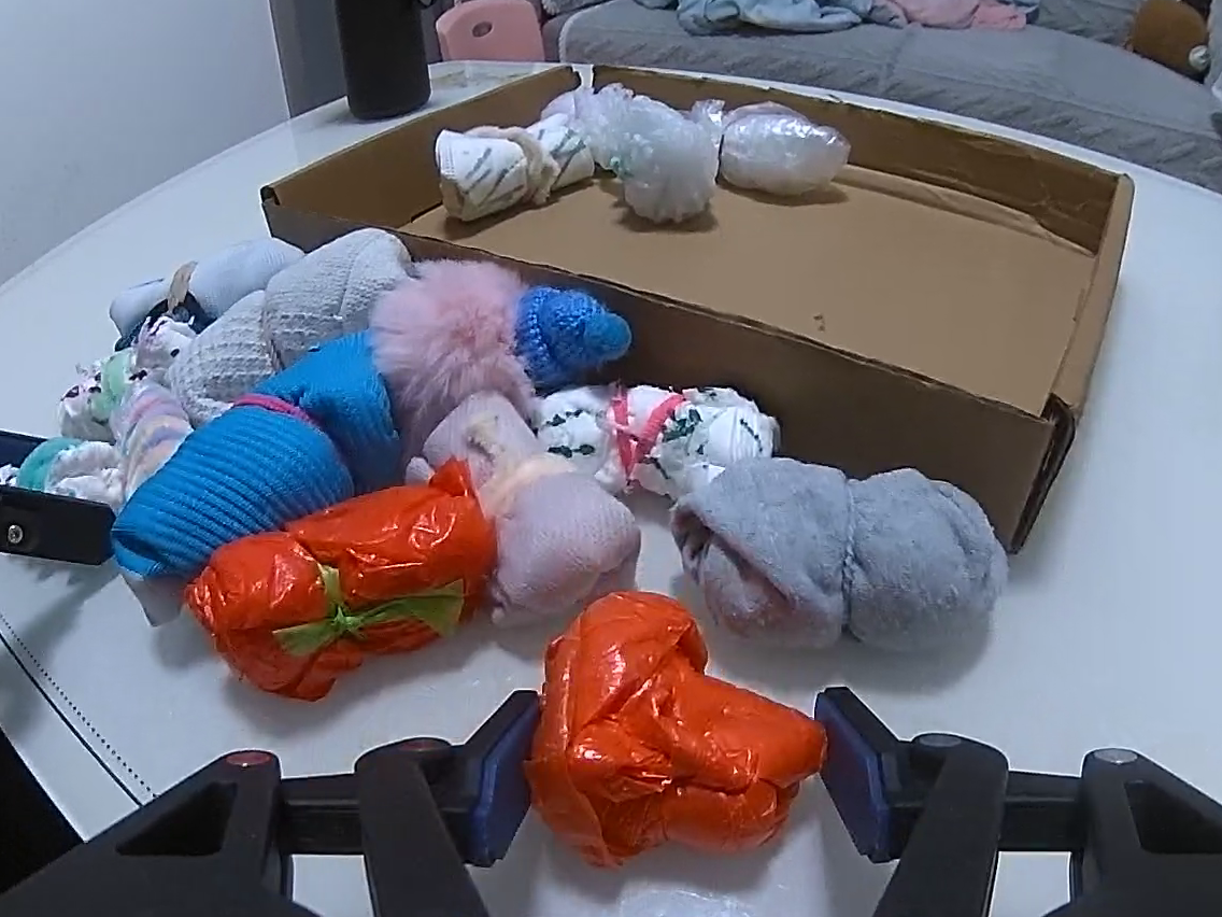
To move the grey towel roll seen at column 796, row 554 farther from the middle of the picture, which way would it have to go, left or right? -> right
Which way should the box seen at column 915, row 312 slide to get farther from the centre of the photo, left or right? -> right
